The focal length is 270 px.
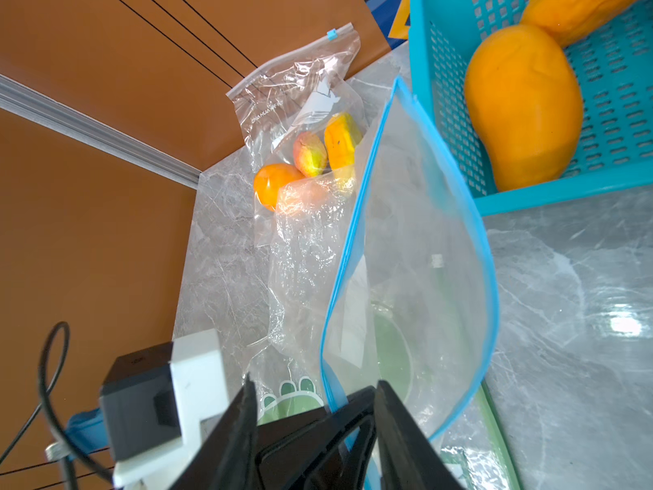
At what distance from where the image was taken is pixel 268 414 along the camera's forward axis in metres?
0.412

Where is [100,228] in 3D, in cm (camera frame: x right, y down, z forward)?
(-51.3, -3.6, 60.2)

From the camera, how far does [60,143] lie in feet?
1.863

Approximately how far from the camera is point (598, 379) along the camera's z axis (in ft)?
0.726

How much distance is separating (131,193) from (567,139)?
808mm

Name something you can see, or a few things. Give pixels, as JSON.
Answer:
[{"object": "zip-top bag", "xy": [412, 254]}]

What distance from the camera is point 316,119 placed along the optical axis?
1.362ft

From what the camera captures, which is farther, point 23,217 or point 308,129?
point 23,217

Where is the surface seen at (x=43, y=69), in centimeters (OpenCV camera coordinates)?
(-52.0, -30.1, 47.7)

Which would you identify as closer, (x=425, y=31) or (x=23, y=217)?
(x=425, y=31)

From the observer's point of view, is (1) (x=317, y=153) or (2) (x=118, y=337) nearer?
(1) (x=317, y=153)

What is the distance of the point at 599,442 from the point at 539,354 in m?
0.061

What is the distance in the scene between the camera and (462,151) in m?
0.266

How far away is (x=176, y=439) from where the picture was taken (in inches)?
4.34

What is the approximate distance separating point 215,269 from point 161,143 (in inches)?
13.58

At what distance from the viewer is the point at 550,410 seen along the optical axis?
23.3 cm

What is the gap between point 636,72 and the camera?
0.244 m

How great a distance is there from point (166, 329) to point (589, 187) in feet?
2.594
